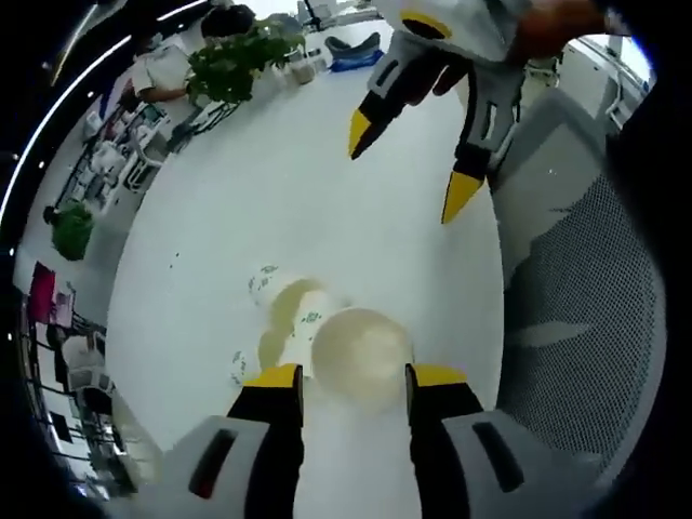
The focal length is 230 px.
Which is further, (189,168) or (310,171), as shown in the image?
(189,168)

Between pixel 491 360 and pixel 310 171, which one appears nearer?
pixel 491 360

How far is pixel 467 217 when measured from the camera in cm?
26.3

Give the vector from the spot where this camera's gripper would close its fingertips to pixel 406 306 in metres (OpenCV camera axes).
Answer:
(0.064, 0.003, 0.123)

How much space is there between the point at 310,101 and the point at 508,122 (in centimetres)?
54.6

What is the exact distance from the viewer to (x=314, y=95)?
50.1cm

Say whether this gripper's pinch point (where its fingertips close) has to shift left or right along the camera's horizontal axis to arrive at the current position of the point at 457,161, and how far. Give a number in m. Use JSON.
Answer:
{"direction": "right", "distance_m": 0.081}

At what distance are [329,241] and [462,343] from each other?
20.9 cm

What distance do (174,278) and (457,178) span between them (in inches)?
20.93

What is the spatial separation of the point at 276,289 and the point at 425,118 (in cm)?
38.9

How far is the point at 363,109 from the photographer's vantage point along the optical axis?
0.561 feet

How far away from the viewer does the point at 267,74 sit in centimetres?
52.1

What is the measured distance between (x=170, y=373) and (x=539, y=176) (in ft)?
2.337

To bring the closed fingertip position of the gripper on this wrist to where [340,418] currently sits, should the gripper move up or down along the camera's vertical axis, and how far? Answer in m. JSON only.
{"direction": "down", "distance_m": 0.135}

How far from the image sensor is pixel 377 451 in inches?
7.49

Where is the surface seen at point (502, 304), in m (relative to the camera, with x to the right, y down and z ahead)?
(0.172, 0.052, 0.214)

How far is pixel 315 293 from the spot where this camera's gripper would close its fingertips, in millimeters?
110

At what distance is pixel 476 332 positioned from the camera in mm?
213

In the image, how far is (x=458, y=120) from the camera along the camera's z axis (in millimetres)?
332

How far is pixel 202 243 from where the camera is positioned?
1.282 feet

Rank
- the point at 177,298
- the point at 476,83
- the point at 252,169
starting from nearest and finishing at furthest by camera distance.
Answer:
1. the point at 476,83
2. the point at 177,298
3. the point at 252,169

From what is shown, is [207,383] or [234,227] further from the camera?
[234,227]

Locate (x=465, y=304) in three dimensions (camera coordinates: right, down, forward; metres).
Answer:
(0.127, 0.051, 0.228)

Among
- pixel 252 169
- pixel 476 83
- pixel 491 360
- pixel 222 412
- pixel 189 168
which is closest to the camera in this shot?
pixel 476 83

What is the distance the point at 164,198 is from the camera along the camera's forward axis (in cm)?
56.2

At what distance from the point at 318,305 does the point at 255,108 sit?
712 mm

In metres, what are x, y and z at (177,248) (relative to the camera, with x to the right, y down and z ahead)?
(-0.403, -0.025, 0.419)
